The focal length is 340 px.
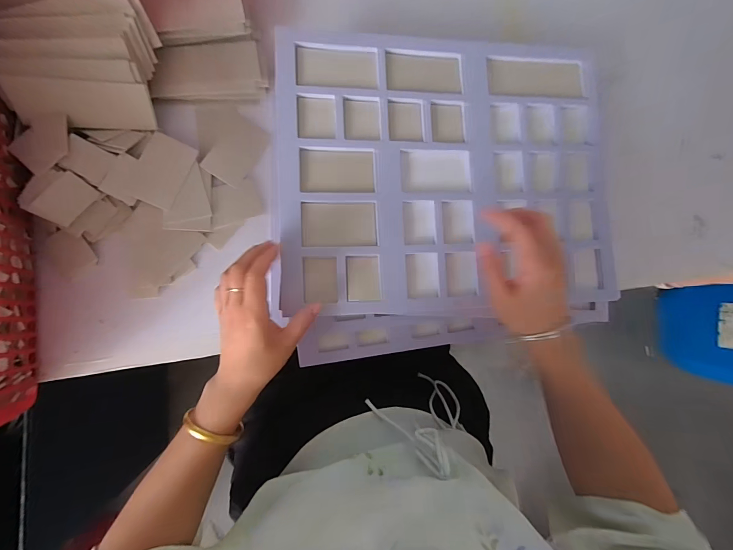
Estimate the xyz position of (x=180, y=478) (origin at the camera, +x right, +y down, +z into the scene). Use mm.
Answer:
(-177, 193, 320)

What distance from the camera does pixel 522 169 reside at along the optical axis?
1.439 ft

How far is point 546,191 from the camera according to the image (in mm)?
441

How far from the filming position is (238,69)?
451 mm

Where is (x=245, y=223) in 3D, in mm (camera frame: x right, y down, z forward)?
(-164, -70, 456)

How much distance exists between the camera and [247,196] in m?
0.458

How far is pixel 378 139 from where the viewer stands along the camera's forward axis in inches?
16.42

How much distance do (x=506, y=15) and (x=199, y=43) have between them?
487 mm

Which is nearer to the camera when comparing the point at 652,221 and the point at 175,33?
the point at 175,33

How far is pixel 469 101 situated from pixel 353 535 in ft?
1.571

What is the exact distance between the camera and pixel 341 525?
10.15 inches

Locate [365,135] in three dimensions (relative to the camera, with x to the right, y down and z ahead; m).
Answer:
(-0.002, -0.173, 0.416)

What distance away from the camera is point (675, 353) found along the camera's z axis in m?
1.281

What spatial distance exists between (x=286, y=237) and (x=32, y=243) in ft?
1.021

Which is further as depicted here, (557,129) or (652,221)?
(652,221)

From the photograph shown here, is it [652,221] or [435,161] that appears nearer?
[435,161]

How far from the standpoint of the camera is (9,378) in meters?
0.357

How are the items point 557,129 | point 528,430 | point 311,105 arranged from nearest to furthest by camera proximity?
1. point 311,105
2. point 557,129
3. point 528,430

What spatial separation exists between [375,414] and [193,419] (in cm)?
19.6

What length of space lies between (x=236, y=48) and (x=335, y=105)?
16.7 cm

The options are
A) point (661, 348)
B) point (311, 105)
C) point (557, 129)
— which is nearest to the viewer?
point (311, 105)

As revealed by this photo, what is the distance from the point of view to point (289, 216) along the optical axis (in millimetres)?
393

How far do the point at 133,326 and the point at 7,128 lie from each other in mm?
264
